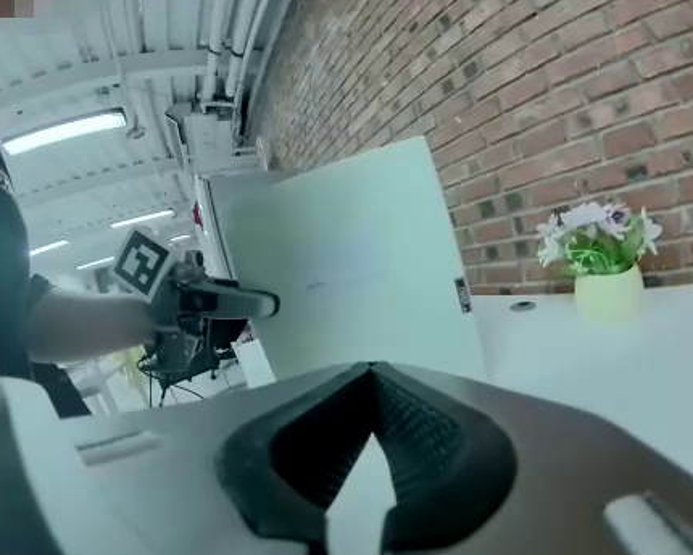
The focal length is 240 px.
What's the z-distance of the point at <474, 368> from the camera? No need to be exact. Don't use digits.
Twenty-four centimetres.
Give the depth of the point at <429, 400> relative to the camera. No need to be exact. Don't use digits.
Eight centimetres.
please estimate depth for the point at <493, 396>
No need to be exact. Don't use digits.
Seven centimetres.
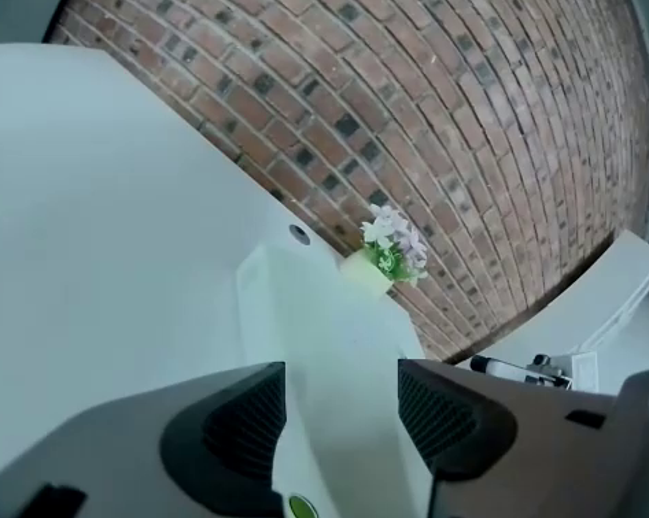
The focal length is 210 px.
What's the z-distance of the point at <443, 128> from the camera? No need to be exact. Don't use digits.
Thirty-nine centimetres.
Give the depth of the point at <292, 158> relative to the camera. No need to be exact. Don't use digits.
Forty-five centimetres.
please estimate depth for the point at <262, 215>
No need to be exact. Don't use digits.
Thirty-nine centimetres.
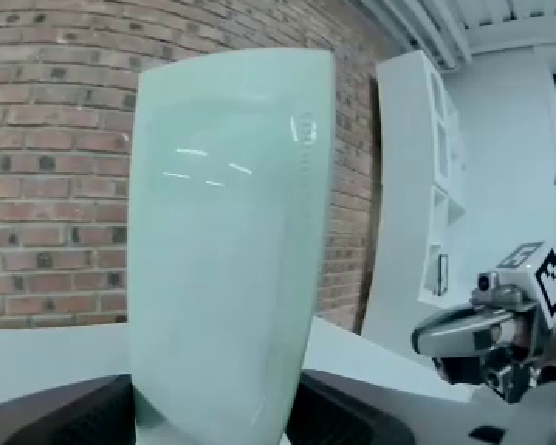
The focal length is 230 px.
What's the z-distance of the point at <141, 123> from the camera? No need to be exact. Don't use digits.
Six centimetres.
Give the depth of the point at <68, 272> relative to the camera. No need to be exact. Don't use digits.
Forty-one centimetres.
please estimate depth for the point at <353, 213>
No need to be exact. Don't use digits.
One hundred fifteen centimetres.
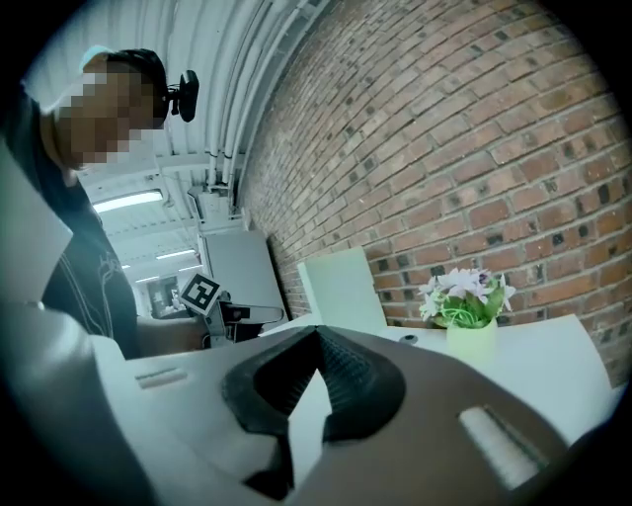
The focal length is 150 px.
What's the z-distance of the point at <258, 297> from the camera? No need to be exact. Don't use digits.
One hundred fifteen centimetres.
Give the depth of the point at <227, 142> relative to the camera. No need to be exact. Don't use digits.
One hundred twenty-three centimetres.
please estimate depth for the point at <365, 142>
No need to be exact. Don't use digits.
Forty-six centimetres.
